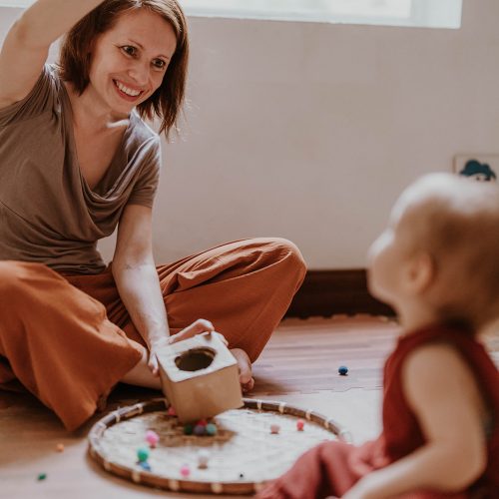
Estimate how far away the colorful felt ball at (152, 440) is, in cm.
123.7
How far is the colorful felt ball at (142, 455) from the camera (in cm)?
116.4
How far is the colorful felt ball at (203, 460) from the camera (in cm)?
116.2
